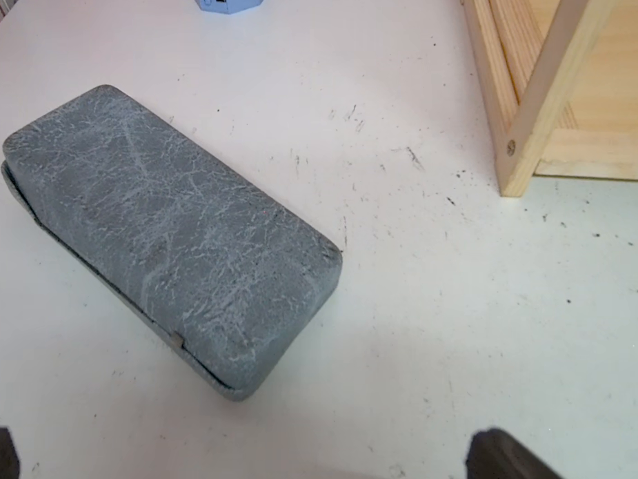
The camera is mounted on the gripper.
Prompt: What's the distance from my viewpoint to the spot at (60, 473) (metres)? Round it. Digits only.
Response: 0.16

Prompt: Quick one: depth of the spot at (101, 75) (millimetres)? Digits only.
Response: 286

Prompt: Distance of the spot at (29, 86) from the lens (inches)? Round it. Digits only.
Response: 11

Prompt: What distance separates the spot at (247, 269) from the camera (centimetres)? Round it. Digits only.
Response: 17

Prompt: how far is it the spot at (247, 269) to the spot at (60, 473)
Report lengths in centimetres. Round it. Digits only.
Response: 9

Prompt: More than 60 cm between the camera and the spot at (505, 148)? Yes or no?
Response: no

